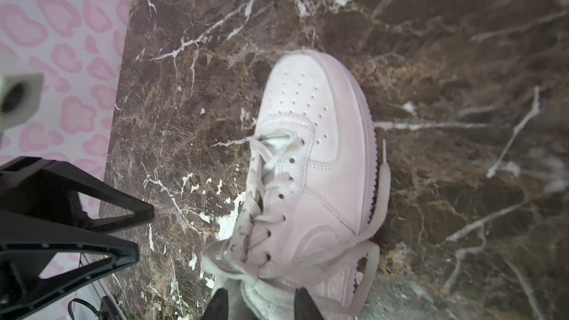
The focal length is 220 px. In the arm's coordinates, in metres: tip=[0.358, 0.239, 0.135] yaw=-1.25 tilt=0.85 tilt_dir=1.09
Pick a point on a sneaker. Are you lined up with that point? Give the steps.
Sneaker: pixel (298, 242)
Where the gripper would land if lowered vertically: (300, 274)
Gap right in the picture ≈ -0.005 m
Gap up in the picture ≈ 0.015 m
Picture right, in the arm's axes = (cos(yaw), sin(yaw)) = (cos(-1.25), sin(-1.25)) = (0.315, -0.949)
Picture up, in the arm's axes = (-sin(yaw), cos(yaw)) = (0.949, 0.315)
Move = gap right × picture right + gap up × picture up = -0.005 × (0.315, -0.949) + 0.015 × (0.949, 0.315) = (0.013, 0.009) m
Target = tip + move = (0.358, 0.239) + (0.013, 0.009) = (0.371, 0.248) m
Length of the move = √(0.013² + 0.009²) = 0.016 m
Lined up (within 0.02 m)? 0.016 < 0.02, so yes
